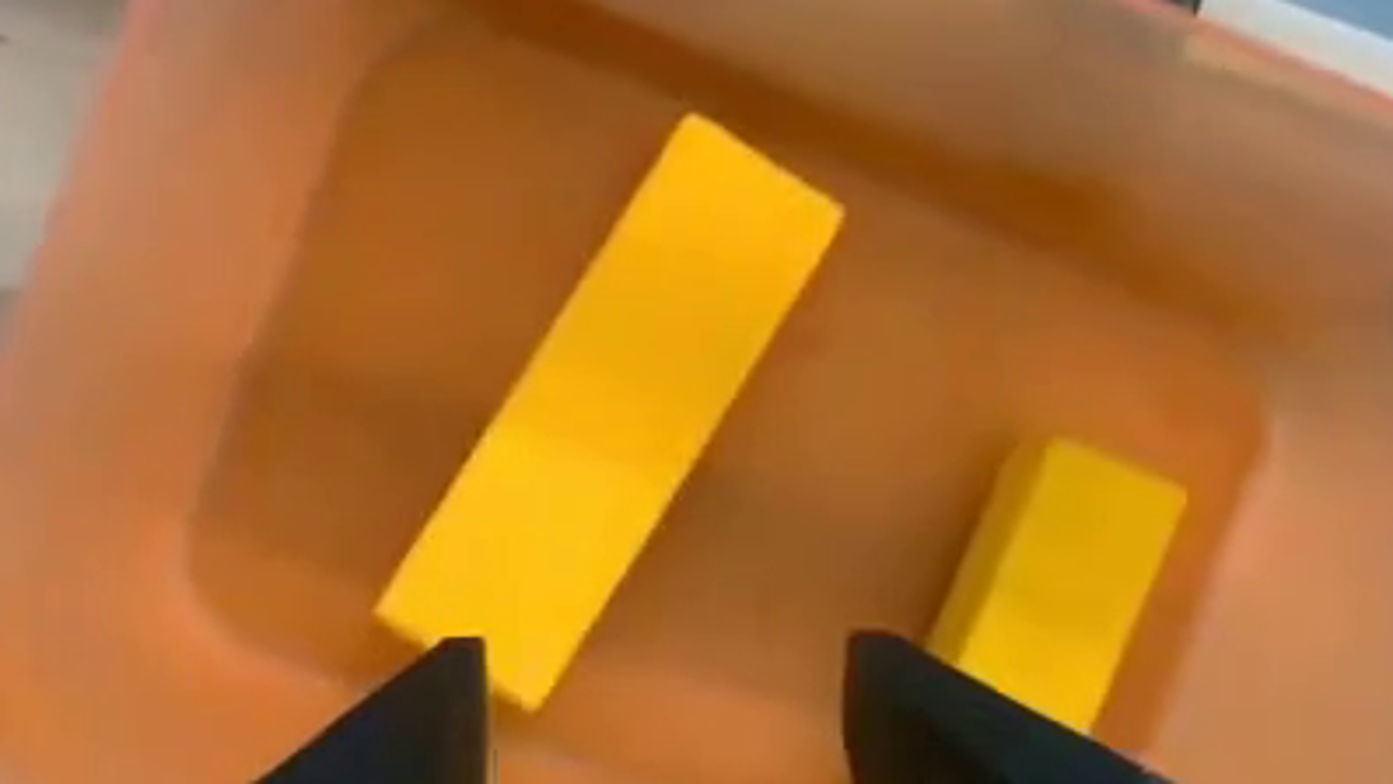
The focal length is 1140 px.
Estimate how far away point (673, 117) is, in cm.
18.8
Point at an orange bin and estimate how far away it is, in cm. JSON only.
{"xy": [1184, 260], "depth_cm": 18.5}
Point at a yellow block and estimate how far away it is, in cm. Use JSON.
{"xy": [561, 495], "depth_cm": 17.5}
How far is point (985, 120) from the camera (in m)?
0.17
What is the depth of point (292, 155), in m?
0.18
